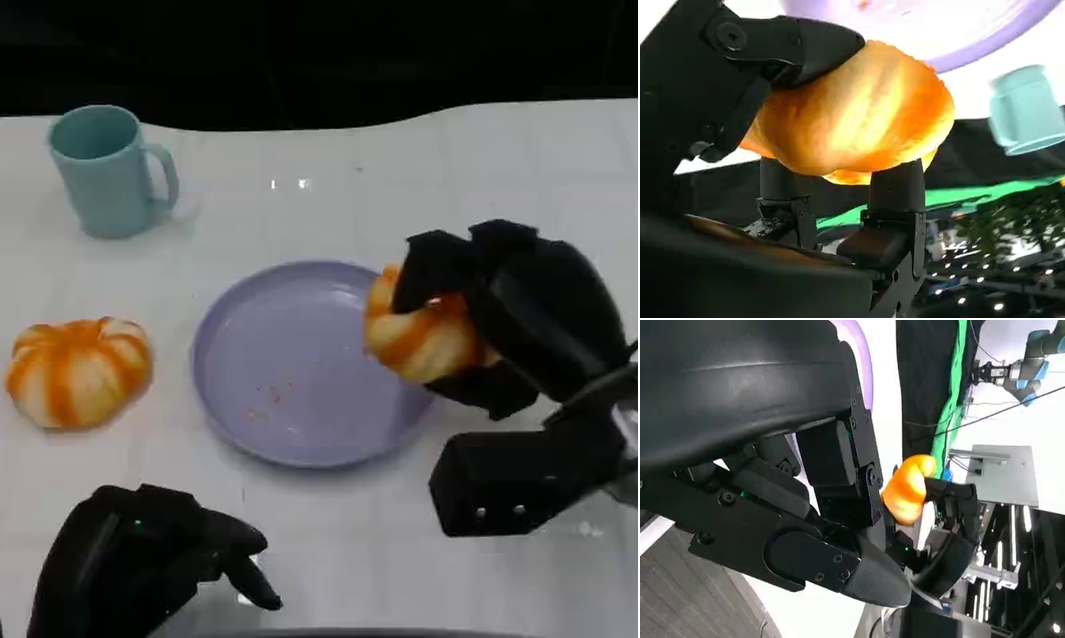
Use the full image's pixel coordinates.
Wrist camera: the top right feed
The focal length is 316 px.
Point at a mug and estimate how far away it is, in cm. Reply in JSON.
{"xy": [1029, 108], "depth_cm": 38.6}
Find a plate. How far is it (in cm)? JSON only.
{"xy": [972, 33], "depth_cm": 26.1}
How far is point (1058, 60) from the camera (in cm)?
39.4
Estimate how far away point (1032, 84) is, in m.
0.387
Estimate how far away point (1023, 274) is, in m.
4.732
